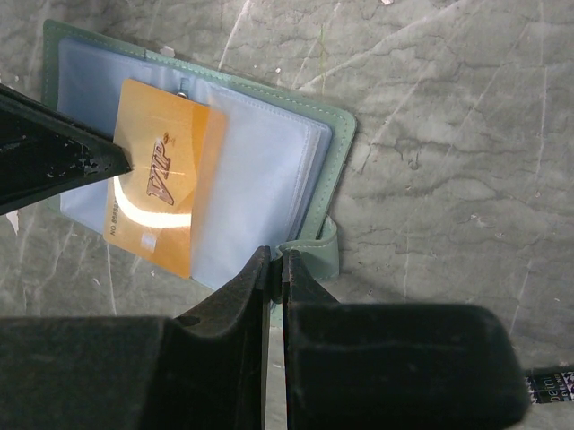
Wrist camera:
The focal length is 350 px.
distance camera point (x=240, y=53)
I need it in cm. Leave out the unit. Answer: 14.9
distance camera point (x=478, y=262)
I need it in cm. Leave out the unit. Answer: 13.6
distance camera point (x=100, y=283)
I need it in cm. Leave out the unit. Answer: 21.3
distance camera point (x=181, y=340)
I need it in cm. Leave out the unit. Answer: 3.4
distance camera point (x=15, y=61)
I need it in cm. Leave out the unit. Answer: 19.4
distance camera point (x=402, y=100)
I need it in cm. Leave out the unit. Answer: 13.2
